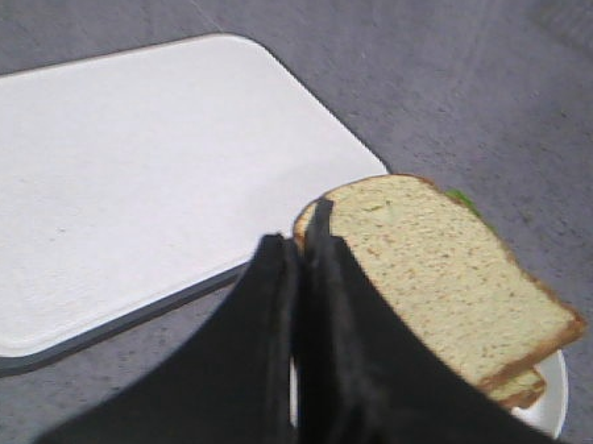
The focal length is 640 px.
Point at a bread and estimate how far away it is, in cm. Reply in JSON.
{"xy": [442, 268], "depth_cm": 35.7}
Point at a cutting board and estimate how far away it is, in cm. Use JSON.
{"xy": [90, 193], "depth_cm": 42.5}
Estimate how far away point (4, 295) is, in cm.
35.7
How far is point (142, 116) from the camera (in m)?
0.493
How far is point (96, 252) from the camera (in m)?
0.391
